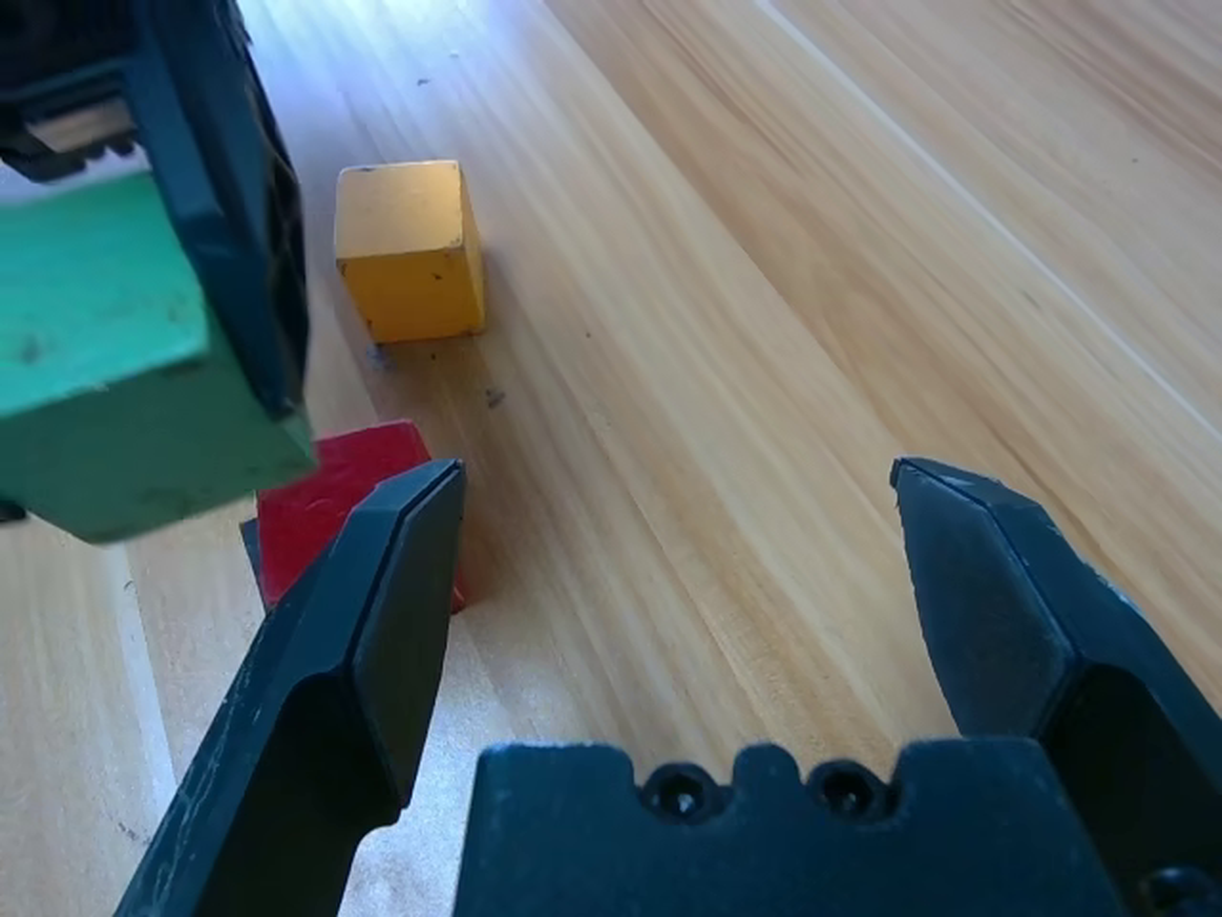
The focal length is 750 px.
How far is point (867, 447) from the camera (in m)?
0.231
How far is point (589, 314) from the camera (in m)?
0.260
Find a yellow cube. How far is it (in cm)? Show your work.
Position in the image: (411, 258)
Edges: (399, 162), (418, 339)
Span in pixels = √((418 − 399)² + (339 − 162)²) = 178 px
True span ≈ 5.6 cm
Distance from the camera = focal length × true span ÷ span in pixels = 750 × 5.6 ÷ 178 = 23.6 cm
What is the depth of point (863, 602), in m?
0.208
